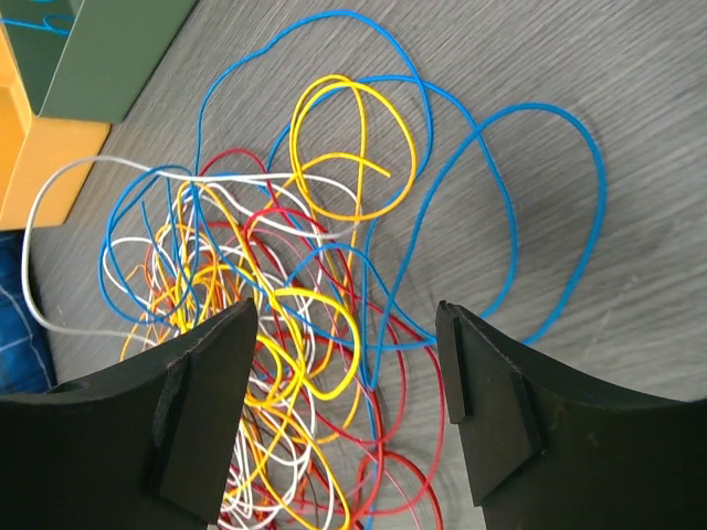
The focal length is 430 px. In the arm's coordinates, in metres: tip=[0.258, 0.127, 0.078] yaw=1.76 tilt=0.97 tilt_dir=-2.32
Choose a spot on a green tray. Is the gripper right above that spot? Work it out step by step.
Green tray: at (90, 76)
Going straight down, the gripper lands at: (436, 290)
Gap right in the picture ≈ -0.240 m
Gap up in the picture ≈ 0.121 m
Picture right, in the arm's axes = (cos(yaw), sin(yaw)) = (cos(1.76), sin(1.76)) = (-0.188, 0.982)
Picture up, in the arm's axes = (-sin(yaw), cos(yaw)) = (-0.982, -0.188)
Move = gap right × picture right + gap up × picture up = -0.240 × (-0.188, 0.982) + 0.121 × (-0.982, -0.188) = (-0.074, -0.258) m
Goal = tip + move = (0.258, 0.127) + (-0.074, -0.258) = (0.184, -0.131) m
Length of the move = √((-0.074)² + (-0.258)²) = 0.268 m
Lined up (within 0.02 m)? 0.268 ≥ 0.02, so no
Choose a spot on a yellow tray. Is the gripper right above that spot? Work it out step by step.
Yellow tray: at (38, 146)
Going straight down, the gripper lands at: (436, 290)
Gap right in the picture ≈ -0.326 m
Gap up in the picture ≈ 0.081 m
Picture right, in the arm's axes = (cos(yaw), sin(yaw)) = (cos(1.76), sin(1.76)) = (-0.188, 0.982)
Picture up, in the arm's axes = (-sin(yaw), cos(yaw)) = (-0.982, -0.188)
Move = gap right × picture right + gap up × picture up = -0.326 × (-0.188, 0.982) + 0.081 × (-0.982, -0.188) = (-0.018, -0.335) m
Goal = tip + move = (0.258, 0.127) + (-0.018, -0.335) = (0.240, -0.208) m
Length of the move = √((-0.018)² + (-0.335)²) = 0.335 m
Lined up (within 0.02 m)? 0.335 ≥ 0.02, so no
